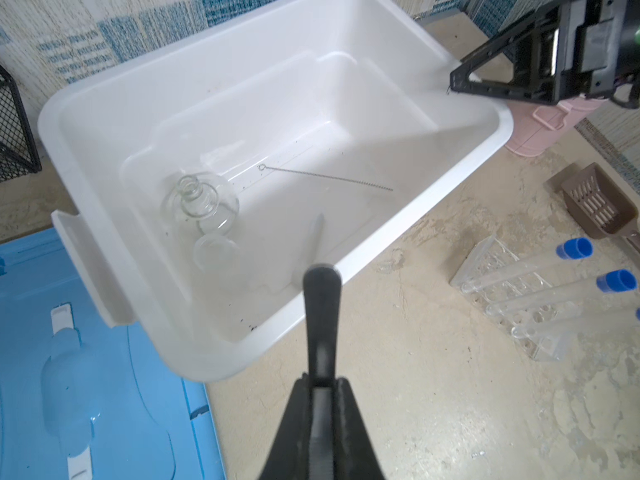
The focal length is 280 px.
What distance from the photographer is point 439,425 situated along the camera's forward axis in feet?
1.04

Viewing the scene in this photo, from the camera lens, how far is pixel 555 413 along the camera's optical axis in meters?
0.33

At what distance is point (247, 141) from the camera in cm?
35.4

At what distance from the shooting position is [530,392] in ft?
1.11

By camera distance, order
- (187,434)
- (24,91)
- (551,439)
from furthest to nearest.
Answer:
(24,91)
(551,439)
(187,434)

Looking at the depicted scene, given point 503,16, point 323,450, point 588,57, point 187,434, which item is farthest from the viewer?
point 503,16

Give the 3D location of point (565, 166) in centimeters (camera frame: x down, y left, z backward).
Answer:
(-11.5, -41.3, -46.4)

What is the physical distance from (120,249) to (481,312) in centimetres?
39.3

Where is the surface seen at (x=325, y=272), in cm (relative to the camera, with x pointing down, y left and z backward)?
(0.8, -0.1, -7.2)

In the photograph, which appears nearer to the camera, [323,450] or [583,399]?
[323,450]

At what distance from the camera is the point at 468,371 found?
0.34m

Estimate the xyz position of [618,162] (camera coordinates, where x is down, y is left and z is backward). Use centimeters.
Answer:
(-13.4, -54.9, -50.6)

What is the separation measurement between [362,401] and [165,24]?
1.668 feet

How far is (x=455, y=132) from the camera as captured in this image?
0.940 ft

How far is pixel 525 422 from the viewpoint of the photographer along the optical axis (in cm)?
32.6

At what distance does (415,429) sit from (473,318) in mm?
146

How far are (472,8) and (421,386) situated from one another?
2.399ft

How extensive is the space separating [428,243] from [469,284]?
0.07 m

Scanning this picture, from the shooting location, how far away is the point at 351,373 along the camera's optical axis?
325mm

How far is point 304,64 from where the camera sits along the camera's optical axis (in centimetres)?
32.3

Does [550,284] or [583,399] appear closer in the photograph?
[583,399]

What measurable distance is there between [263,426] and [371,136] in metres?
0.35

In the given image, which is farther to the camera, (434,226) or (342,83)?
(434,226)
